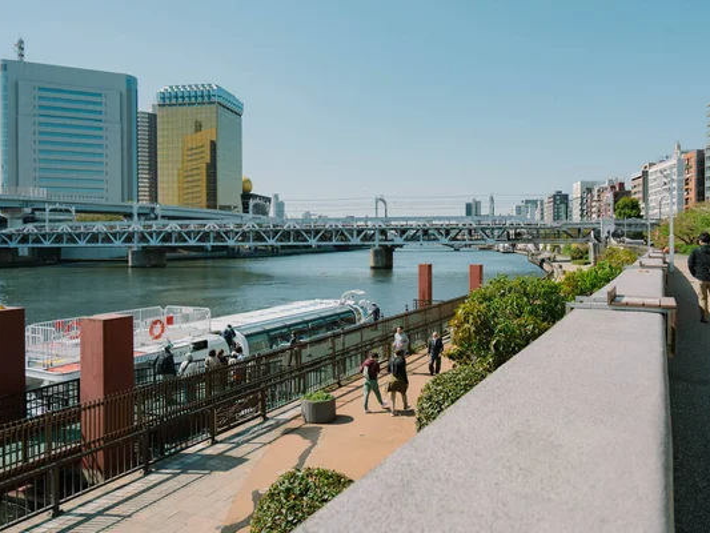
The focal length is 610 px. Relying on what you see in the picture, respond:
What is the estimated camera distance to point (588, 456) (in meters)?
2.49

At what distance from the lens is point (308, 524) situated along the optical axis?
2.01 meters

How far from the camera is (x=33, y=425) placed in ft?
37.5

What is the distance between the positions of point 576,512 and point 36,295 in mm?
66055

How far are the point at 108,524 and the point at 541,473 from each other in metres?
8.61

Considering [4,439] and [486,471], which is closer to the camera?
[486,471]

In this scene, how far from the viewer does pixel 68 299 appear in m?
56.4

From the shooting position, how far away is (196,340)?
70.9ft

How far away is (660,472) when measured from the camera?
2294 mm

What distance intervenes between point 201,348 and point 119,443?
387 inches

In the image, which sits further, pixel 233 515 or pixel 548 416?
pixel 233 515

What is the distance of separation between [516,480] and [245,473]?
916cm

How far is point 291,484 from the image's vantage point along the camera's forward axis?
545cm

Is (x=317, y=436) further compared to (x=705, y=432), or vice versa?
(x=317, y=436)

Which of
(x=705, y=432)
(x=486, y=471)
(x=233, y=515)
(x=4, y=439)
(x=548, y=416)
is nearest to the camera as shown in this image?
(x=486, y=471)

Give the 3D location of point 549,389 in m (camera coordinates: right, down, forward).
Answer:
(1.10, 0.70, 3.43)

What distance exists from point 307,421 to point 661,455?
11.7 metres

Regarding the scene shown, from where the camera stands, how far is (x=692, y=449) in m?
5.33

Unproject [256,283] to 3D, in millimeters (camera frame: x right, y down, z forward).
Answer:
(-12350, 2102, 76111)

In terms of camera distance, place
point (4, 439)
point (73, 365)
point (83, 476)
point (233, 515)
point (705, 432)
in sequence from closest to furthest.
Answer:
point (705, 432)
point (233, 515)
point (4, 439)
point (83, 476)
point (73, 365)

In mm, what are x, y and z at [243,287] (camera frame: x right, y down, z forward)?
(-13006, 2415, 70610)

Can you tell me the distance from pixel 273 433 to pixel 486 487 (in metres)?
11.3

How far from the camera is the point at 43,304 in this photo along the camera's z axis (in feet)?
171
